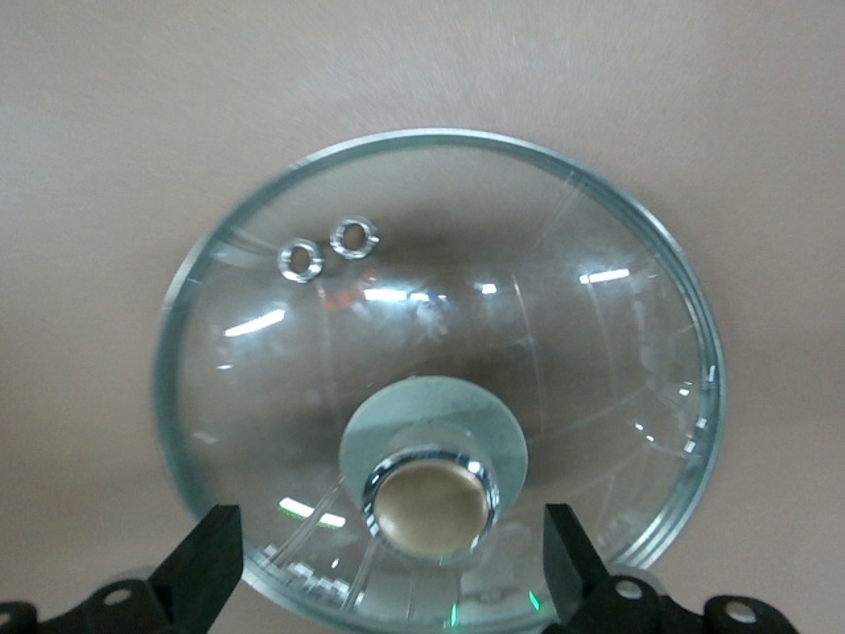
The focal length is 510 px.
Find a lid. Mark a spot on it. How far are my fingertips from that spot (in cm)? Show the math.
Where the fingertips would meet: at (394, 516), depth ≈ 16.4 cm
Lid: at (439, 336), depth ≈ 21.0 cm
Ahead = object depth - fingertip depth = 21.0 - 16.4 = 4.6 cm
Right of the fingertips ≈ 1.5 cm
Down from the fingertips ≈ -5.7 cm
Distance = sqrt(ahead^2 + right^2 + down^2) = sqrt(4.6^2 + 1.5^2 + (-5.7)^2) = 7.5 cm
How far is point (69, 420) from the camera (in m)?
0.225
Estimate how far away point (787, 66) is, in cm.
17.9
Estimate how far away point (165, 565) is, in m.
0.116
